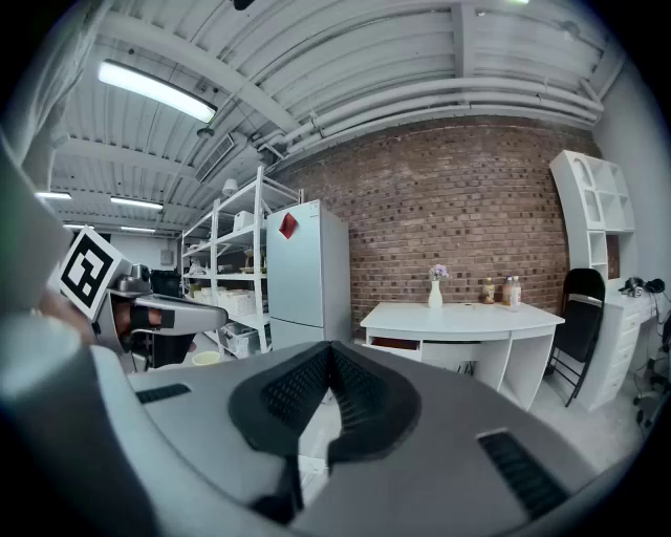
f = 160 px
Q1. Let me know the depth of the desk located at column 461, row 321. Answer in cm. Roughly is fine.
A1. 73

Q2. I want to know how far the spot at column 452, row 303 is from the camera. Answer in cm. Roughly is fine.
A2. 111

Q3. I'd like the distance from the camera to the spot at column 231, row 242. Answer in cm. Roughly is fine.
A3. 176

